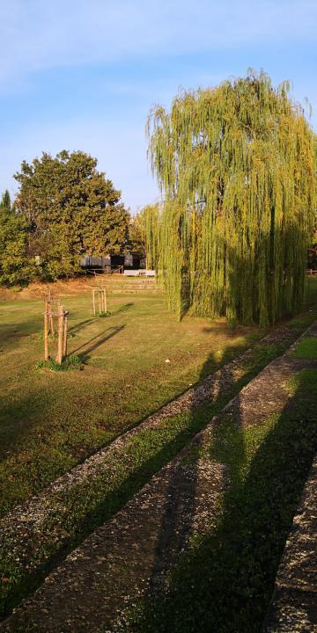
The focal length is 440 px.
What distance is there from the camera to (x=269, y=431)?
6.13 m

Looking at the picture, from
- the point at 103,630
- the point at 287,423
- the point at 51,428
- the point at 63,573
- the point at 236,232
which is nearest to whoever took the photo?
the point at 103,630

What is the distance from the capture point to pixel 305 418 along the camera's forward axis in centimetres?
647

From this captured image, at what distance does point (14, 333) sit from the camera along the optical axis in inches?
680

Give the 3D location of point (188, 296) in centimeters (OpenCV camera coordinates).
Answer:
(154, -100, 2211)

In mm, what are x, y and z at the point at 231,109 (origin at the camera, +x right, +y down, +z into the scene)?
(2698, -7703, 16250)

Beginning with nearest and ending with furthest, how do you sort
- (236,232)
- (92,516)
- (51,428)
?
(92,516), (51,428), (236,232)

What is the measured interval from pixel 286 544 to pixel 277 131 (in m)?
15.4

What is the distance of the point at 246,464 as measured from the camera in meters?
5.25

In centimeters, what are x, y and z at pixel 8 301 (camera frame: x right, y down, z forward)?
(-1076, -104, 3134)

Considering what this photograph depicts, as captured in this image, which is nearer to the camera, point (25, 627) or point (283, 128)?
point (25, 627)

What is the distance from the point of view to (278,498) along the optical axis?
4559mm

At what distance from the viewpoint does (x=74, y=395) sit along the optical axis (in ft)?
30.7

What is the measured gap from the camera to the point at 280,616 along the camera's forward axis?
2811mm

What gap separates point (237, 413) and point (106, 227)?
3531 cm

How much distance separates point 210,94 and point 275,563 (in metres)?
16.9

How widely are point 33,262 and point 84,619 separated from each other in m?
33.7

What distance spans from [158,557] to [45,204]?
39.8 meters

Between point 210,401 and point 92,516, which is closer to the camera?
point 92,516

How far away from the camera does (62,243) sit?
37062 millimetres

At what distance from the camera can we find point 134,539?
3.97 m

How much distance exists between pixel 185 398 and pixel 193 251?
31.2ft

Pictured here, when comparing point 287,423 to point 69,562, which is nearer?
point 69,562
